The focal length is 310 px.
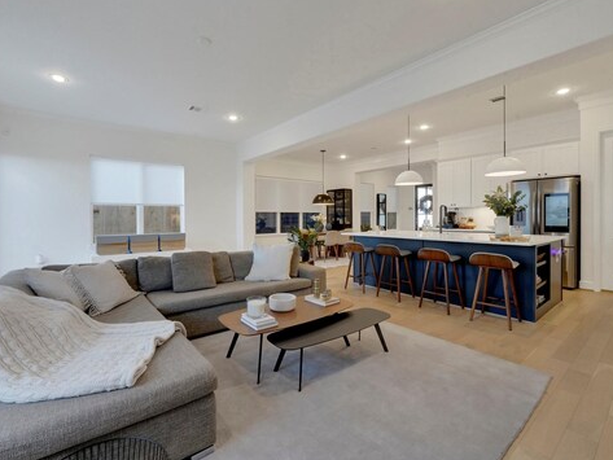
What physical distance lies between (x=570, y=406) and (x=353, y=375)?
4.53 feet

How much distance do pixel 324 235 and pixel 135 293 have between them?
18.9ft

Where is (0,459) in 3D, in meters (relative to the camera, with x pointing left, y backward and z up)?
(1.08, -1.09, -0.81)

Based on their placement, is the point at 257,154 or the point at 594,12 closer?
the point at 594,12

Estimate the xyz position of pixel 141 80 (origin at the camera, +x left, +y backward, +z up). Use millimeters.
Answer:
(1958, -3556, 1769)

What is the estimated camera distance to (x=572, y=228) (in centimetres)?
484

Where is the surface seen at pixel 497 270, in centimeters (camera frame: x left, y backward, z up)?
(-230, -384, -48)

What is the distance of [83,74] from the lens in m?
3.36

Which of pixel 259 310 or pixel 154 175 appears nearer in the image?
pixel 259 310

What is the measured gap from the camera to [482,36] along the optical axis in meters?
2.71

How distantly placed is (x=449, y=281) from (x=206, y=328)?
3.18 meters

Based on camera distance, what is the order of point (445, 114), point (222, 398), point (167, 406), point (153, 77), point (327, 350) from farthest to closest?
point (445, 114) > point (153, 77) > point (327, 350) > point (222, 398) > point (167, 406)

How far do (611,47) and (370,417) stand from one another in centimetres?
313

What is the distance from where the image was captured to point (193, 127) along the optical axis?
5.45 meters

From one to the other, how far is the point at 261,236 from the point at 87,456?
268 inches

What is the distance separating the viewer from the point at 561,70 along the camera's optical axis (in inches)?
144

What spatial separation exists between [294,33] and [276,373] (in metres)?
2.85

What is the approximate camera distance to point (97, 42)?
2729mm

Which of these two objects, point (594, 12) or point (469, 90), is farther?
point (469, 90)

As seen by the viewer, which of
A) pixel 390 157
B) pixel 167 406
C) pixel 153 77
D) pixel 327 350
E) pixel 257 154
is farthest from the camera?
pixel 390 157

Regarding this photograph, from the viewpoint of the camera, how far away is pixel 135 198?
18.2 ft

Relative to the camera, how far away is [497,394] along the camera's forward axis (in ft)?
7.10

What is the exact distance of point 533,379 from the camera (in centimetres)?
236
